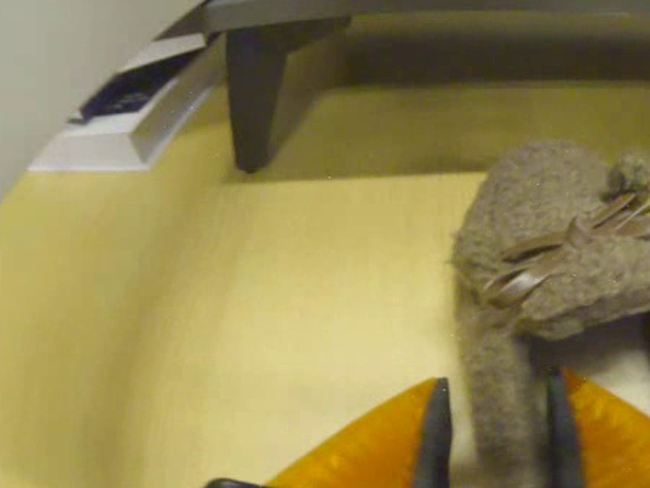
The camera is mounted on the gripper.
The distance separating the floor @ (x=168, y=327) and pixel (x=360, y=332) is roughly 10.2cm.
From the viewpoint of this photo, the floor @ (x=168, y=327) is 22.9cm away.
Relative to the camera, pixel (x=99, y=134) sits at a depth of 29.6cm.
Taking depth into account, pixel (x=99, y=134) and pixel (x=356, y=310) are 23.0cm apart.
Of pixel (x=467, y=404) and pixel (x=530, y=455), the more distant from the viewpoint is pixel (x=467, y=404).
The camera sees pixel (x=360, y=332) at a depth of 20.3cm.
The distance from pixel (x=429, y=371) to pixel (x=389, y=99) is 21.0cm.
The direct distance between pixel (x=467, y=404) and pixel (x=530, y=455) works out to 5.2cm.
